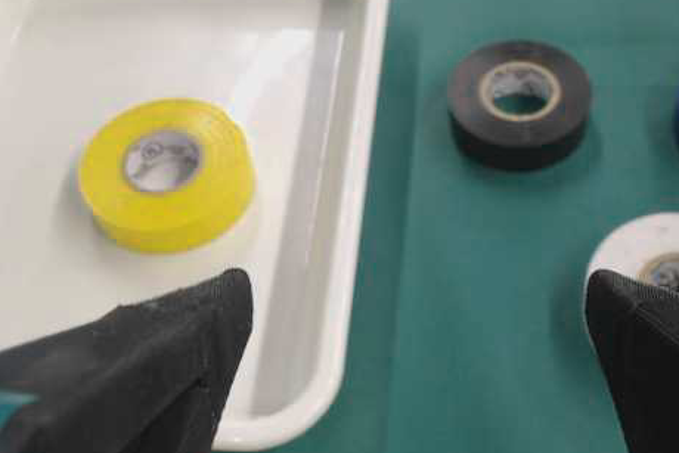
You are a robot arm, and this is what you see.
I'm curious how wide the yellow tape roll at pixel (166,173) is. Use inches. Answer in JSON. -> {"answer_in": 2.9}
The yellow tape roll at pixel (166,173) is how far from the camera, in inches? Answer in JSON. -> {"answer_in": 17.0}
